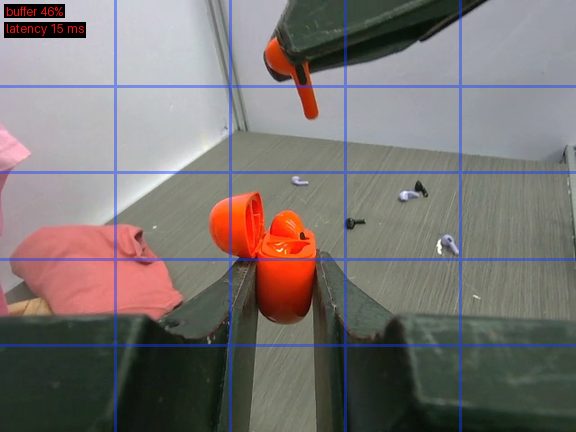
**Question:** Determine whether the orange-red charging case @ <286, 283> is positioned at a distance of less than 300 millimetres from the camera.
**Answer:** yes

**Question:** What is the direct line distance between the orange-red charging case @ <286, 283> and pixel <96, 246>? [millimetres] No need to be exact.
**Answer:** 461 millimetres

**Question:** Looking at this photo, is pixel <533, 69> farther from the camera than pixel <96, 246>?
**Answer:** yes

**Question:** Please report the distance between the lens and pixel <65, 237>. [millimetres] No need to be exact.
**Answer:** 482 millimetres

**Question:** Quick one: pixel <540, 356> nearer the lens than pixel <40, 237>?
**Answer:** yes

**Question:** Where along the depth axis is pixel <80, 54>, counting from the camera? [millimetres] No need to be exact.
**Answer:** 582 millimetres

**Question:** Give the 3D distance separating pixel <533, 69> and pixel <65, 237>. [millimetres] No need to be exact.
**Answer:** 779 millimetres

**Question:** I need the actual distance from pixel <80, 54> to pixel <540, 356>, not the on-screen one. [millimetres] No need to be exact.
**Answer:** 721 millimetres

